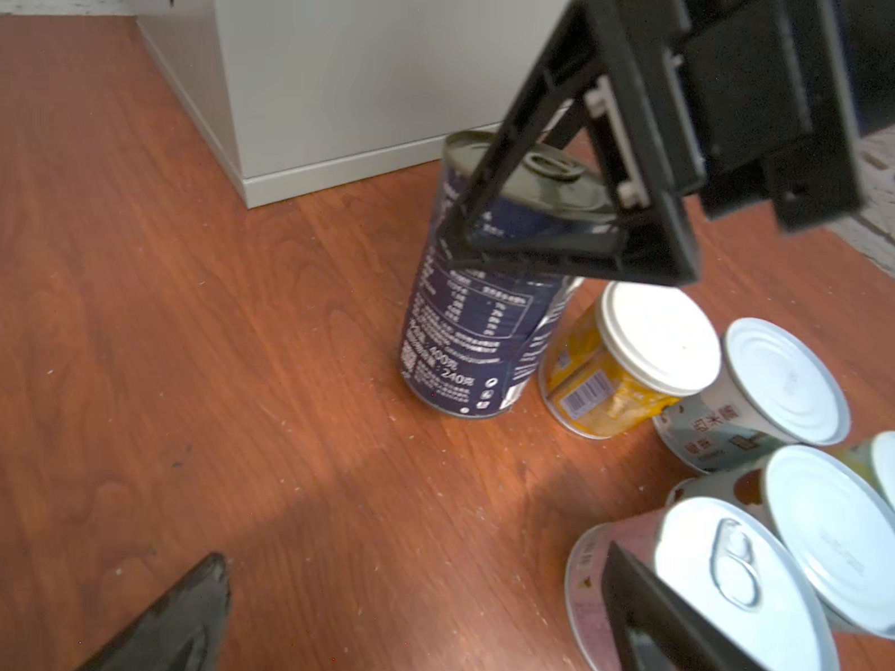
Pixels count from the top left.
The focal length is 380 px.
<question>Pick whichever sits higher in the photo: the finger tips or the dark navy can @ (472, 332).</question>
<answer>In the photo, the dark navy can @ (472, 332) appears higher than the finger tips.</answer>
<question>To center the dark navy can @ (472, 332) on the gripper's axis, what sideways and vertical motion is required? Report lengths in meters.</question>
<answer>Move 0.025 meters right and 0.023 meters up.</answer>
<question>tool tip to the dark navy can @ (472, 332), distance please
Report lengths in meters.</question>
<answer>My estimate: 0.091 meters.</answer>
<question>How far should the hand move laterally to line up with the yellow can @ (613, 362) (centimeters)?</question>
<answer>It's 9.9 centimeters right.</answer>
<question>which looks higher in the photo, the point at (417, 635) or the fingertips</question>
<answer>The fingertips are higher in the photo.</answer>
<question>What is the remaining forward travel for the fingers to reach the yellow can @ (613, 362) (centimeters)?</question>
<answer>The yellow can @ (613, 362) is 10.4 centimeters ahead.</answer>
